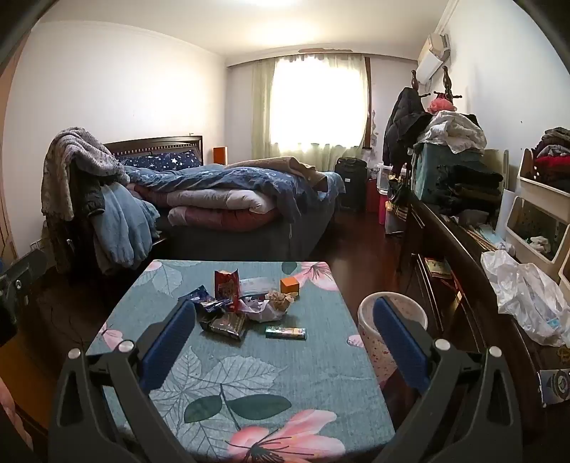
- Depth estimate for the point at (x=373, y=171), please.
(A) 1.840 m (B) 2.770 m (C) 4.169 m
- B
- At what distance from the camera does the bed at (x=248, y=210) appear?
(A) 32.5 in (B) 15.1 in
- A
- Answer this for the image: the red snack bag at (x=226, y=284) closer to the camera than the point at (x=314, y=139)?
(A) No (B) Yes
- B
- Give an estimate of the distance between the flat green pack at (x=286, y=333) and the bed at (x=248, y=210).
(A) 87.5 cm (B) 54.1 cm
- B
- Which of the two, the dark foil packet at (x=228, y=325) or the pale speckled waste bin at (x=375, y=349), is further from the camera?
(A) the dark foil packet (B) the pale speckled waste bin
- B
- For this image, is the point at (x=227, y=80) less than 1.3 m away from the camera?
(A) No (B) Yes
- A
